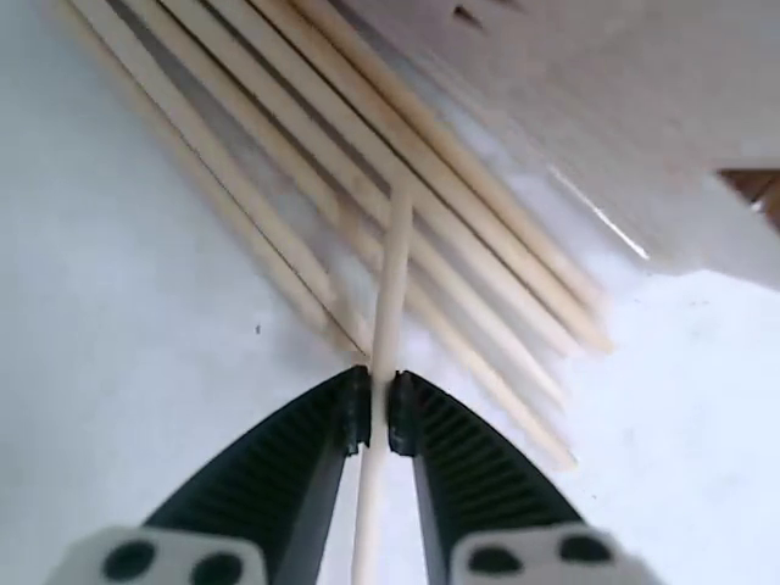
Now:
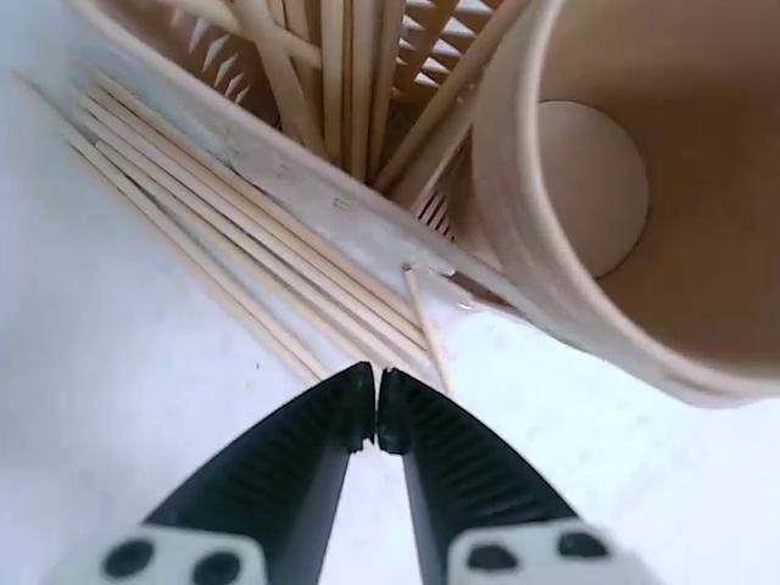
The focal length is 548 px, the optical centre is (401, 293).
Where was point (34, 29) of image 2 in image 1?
out of view
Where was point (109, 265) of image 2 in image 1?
out of view
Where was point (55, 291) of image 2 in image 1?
out of view
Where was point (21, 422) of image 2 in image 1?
out of view
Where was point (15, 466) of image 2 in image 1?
out of view
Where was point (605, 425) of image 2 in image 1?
out of view
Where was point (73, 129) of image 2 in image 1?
out of view
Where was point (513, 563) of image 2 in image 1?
on the gripper
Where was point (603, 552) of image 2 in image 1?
on the gripper
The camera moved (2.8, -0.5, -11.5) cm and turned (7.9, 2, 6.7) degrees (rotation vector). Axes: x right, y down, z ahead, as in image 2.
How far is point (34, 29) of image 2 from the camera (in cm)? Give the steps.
In image 1: out of view, so can't triangulate
Depth by eye ≈ 21.9 cm
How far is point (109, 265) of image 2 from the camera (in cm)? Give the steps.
In image 1: out of view, so can't triangulate
Depth by eye ≈ 23.2 cm
